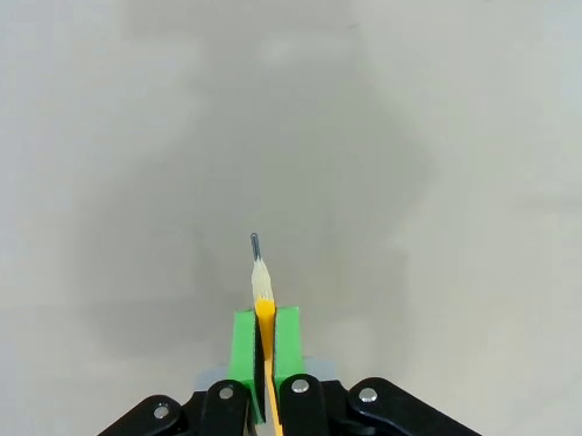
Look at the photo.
**Question:** What distance is the spot at (496, 199) from the camera at? Give it in millimeters.
**Answer:** 165 millimeters

**Question:** distance camera the spot at (495, 360)
Give it in millimeters.
**Answer:** 194 millimeters

**Question:** What's the distance to the spot at (548, 209) from the camera position? Give it in millimeters.
**Answer:** 169 millimeters

**Question:** Between the spot at (296, 205) and the spot at (536, 320), which is at greater depth?
**Answer:** the spot at (536, 320)

**Question:** how about the spot at (440, 237), is it farther than 300 millimeters from the camera
**Answer:** no

**Question:** What's the depth to the spot at (370, 429)? Give it in millimeters.
**Answer:** 92 millimeters

